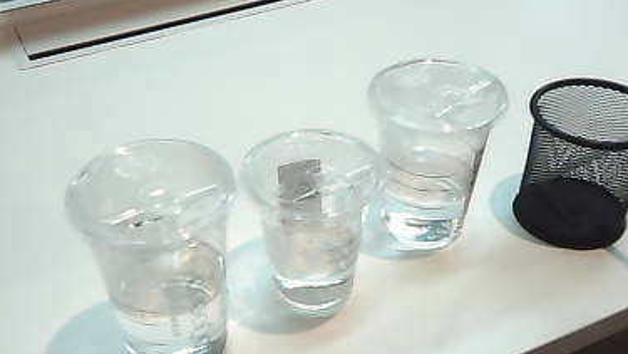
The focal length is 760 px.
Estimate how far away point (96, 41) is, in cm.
87.3
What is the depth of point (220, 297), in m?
0.47
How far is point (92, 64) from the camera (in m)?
0.83
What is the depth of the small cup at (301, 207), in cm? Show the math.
Physical span ≈ 11.5 cm
Edges: (280, 292), (321, 131)
Span in the image = √((321 − 280)² + (292 − 131)²) = 166 px
Depth = focal length × physical span / span in the image = 760 × 11.5 / 166 = 52.7 cm
